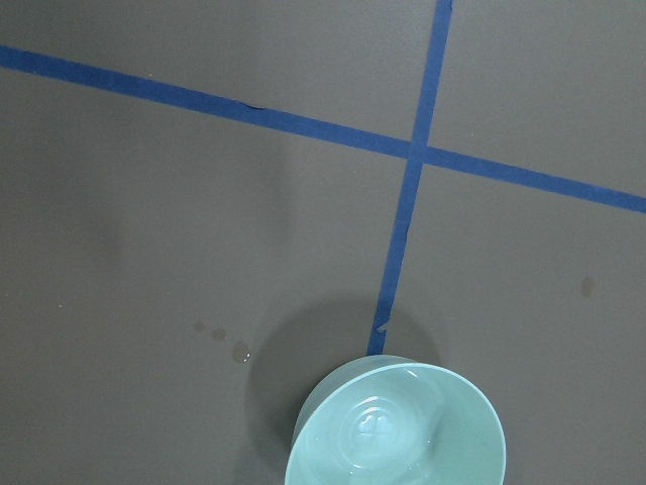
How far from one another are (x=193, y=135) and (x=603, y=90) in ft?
0.808

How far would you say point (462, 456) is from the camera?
0.272m

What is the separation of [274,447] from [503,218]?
0.631ft

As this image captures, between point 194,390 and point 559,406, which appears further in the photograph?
point 559,406

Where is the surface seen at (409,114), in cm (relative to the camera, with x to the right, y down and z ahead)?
(4.9, -7.3, 26.5)

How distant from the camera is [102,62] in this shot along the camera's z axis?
23.3 cm

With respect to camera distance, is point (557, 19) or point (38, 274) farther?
point (557, 19)

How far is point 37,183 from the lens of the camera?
0.233 m

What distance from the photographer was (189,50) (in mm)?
239

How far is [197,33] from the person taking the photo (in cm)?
23.9

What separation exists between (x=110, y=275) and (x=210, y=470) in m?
0.124

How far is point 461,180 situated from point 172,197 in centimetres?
16.4

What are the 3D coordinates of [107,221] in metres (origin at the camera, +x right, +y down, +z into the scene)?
(-0.111, -0.012, 0.241)

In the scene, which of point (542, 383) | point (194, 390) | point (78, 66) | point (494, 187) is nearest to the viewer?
point (78, 66)

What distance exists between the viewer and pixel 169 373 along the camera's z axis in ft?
0.842

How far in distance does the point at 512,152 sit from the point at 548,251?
67 millimetres

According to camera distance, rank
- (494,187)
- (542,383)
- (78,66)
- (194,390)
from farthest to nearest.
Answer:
(542,383) > (494,187) > (194,390) > (78,66)

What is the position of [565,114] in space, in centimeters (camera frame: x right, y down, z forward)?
(14.7, -7.9, 28.4)

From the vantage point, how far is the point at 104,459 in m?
0.256

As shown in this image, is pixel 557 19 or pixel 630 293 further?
pixel 630 293

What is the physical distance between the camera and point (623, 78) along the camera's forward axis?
28.8cm

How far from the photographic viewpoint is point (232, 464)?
0.886 ft

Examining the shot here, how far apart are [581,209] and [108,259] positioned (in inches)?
11.03
